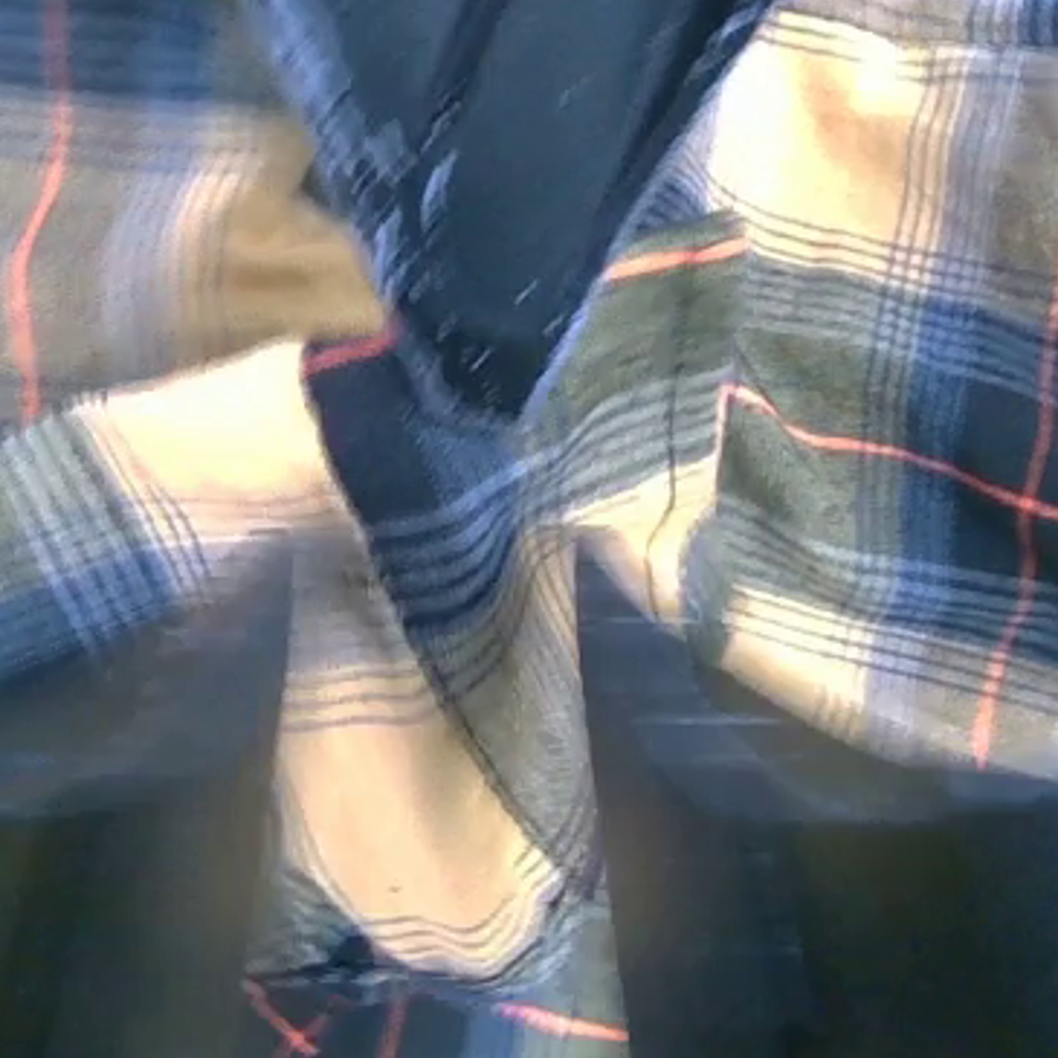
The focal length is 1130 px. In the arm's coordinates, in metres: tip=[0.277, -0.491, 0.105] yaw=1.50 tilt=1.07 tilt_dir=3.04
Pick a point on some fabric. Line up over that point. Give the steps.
Fabric: pixel (943, 398)
Going straight down, the gripper lands at: (422, 534)
Offset right in the picture ≈ 0.105 m
Offset up in the picture ≈ 0.031 m
Picture right, in the arm's axes = (cos(yaw), sin(yaw)) = (cos(1.50), sin(1.50)) = (0.071, 0.997)
Picture up, in the arm's axes = (-sin(yaw), cos(yaw)) = (-0.997, 0.071)
Move = offset right × picture right + offset up × picture up = 0.105 × (0.071, 0.997) + 0.031 × (-0.997, 0.071) = (-0.023, 0.107) m
Target = tip + move = (0.277, -0.491) + (-0.023, 0.107) = (0.254, -0.384) m
Distance to move = √((-0.023)² + 0.107²) = 0.109 m
Lined up before the move (within 0.02 m)? 0.109 ≥ 0.02, so no
